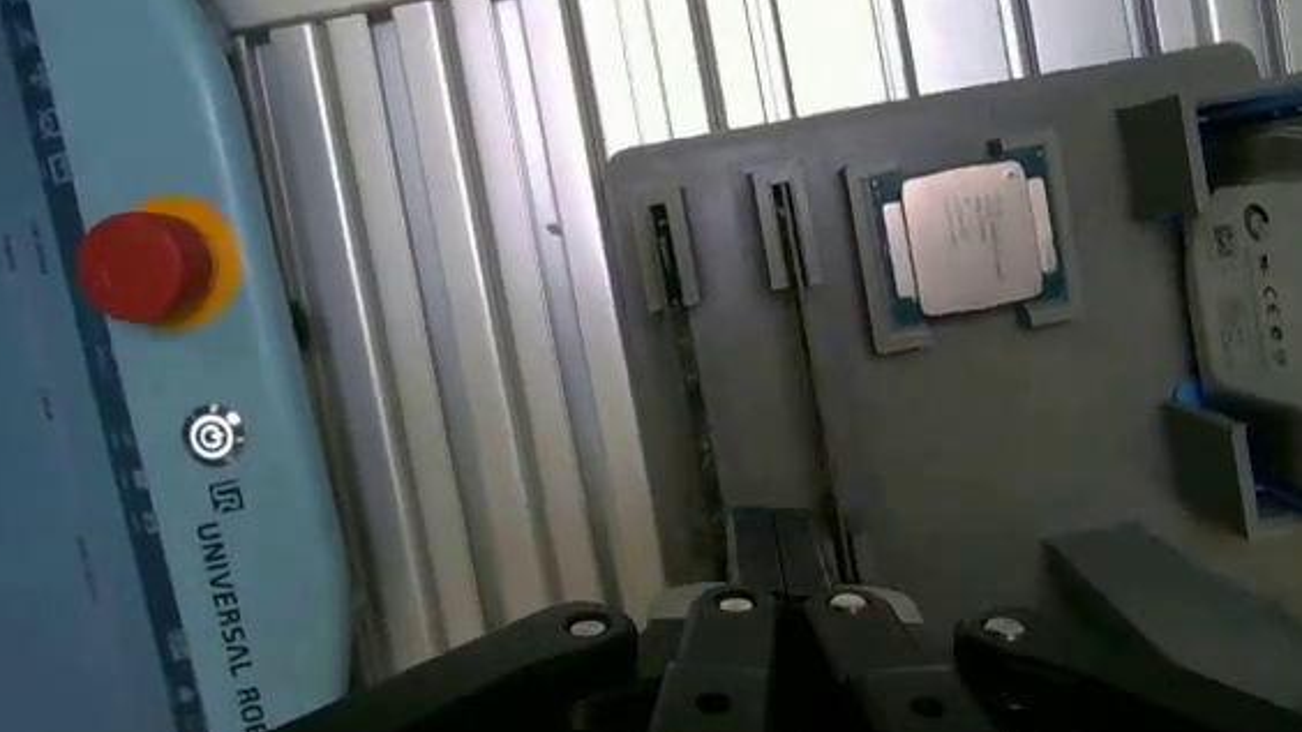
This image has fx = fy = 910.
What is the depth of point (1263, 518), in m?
0.249
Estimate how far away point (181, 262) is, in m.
0.229
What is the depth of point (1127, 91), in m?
0.279
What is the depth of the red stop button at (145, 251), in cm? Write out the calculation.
Physical span ≈ 2.8 cm
Edge pixels: (145, 213), (145, 324)
Span in the image = 324 − 213 = 111 px
Depth = focal length × physical span / span in the image = 910 × 2.8 / 111 = 23.0 cm
